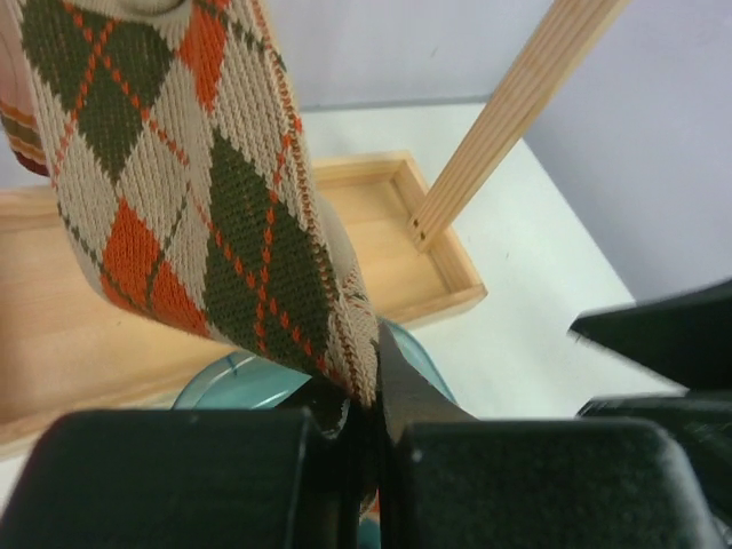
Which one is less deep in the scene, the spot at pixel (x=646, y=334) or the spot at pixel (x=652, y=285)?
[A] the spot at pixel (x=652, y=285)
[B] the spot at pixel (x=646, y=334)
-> B
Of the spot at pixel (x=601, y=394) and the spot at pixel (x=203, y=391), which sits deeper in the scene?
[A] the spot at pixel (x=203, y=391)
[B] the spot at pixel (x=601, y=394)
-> B
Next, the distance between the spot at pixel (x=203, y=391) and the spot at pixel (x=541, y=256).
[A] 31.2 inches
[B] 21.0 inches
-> B
